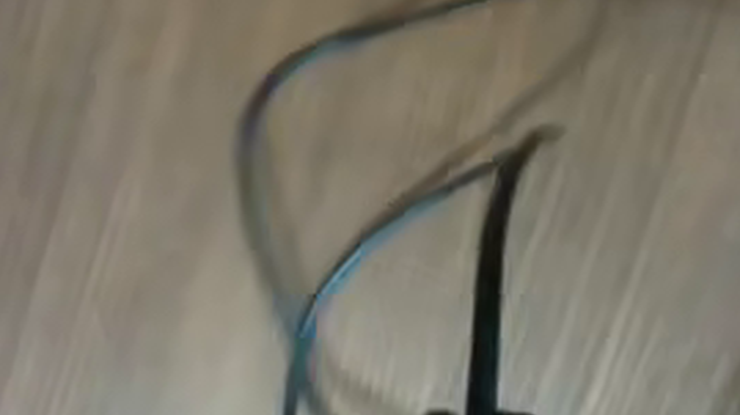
- range to pixel (716, 408): 0.233 meters
- dist pixel (480, 92) to pixel (438, 339): 0.071 meters
- pixel (480, 92) distance from viewpoint: 0.247 meters
- depth at pixel (455, 133): 0.251 meters
- depth of pixel (257, 212): 0.273 meters
